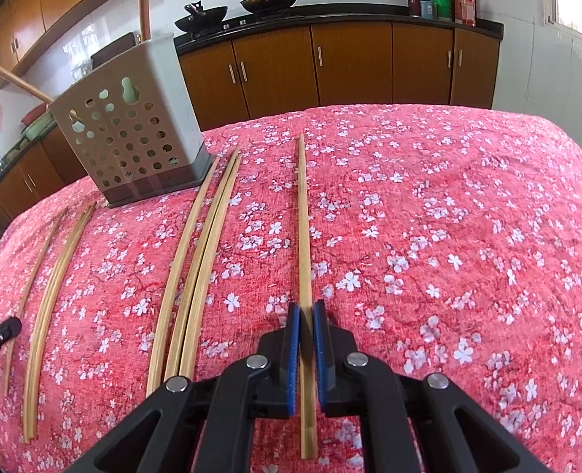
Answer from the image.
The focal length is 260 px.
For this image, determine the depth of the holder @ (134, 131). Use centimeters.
About 18.3cm.
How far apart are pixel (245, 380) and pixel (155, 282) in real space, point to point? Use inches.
About 4.8in.
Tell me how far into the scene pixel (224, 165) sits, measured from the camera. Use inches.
About 9.7in.
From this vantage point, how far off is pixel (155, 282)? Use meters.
About 0.159m.
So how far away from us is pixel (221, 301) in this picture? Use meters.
About 0.142m.
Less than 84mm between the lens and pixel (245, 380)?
Yes.
